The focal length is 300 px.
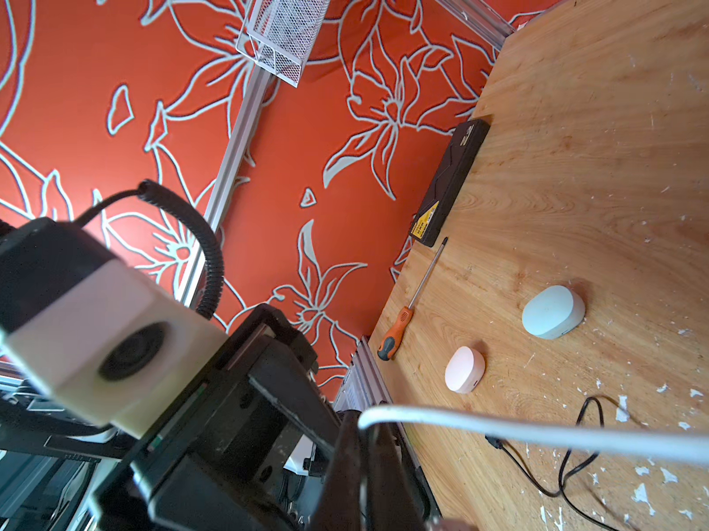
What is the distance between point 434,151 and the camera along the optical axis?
2.290ft

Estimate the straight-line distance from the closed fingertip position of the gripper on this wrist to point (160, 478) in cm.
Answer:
9.0

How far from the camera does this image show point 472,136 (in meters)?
0.57

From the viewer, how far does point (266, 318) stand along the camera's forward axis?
0.16 meters

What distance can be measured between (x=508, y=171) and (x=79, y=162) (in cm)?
76.3

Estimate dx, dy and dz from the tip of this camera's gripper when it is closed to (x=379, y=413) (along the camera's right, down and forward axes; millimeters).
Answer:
(3, -6, -4)

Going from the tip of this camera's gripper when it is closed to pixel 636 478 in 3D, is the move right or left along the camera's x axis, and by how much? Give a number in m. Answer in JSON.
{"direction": "right", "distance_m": 0.210}

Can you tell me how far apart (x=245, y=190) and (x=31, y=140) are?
14.06 inches

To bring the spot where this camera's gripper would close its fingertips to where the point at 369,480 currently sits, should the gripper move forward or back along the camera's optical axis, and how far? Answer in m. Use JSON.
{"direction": "back", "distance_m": 0.027}

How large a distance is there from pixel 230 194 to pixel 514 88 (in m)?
0.59

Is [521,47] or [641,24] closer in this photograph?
[641,24]

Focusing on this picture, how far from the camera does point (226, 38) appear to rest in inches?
21.92

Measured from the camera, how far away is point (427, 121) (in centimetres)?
67.8

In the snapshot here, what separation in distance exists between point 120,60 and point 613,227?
30.76 inches

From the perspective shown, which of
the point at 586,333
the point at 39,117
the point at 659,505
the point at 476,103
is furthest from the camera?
the point at 476,103

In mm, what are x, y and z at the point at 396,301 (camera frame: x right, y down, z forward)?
(97, 75, 674)

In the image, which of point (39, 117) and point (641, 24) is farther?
point (39, 117)

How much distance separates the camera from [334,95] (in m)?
0.62

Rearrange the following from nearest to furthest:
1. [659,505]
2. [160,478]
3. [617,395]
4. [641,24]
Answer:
[160,478]
[659,505]
[617,395]
[641,24]

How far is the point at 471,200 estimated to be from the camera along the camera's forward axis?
1.776ft

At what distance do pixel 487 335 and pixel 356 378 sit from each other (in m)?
0.41

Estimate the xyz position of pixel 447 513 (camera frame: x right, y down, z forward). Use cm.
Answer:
(11.4, 28.2, 36.4)

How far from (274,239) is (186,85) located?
12.33 inches

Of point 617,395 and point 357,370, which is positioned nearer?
point 617,395

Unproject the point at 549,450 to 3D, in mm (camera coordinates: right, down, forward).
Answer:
(189, 166, 283)

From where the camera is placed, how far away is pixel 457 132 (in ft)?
2.05

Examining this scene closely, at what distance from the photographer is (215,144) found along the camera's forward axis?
0.60 m
